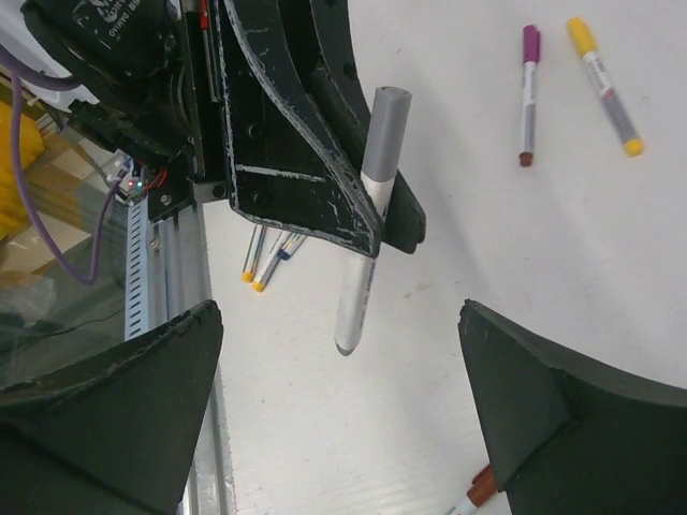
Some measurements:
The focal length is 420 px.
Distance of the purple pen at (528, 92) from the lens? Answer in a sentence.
The camera sees the purple pen at (528, 92) at a depth of 0.346 m.

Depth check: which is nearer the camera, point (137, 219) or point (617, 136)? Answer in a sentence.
Looking at point (137, 219) and point (617, 136), the camera sits closer to point (617, 136).

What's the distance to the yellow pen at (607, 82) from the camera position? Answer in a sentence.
The distance between the lens and the yellow pen at (607, 82) is 0.320 m.

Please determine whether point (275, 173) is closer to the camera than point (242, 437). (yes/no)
yes

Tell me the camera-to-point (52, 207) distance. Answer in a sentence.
Measured from the camera, point (52, 207) is 0.677 m away.

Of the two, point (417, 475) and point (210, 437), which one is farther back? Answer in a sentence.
Of point (417, 475) and point (210, 437), the one with the larger depth is point (210, 437).

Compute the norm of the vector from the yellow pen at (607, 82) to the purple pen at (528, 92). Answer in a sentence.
The distance separating the yellow pen at (607, 82) and the purple pen at (528, 92) is roughly 0.056 m.

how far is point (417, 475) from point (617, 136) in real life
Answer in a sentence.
The straight-line distance between point (617, 136) and point (417, 475) is 0.284 m.

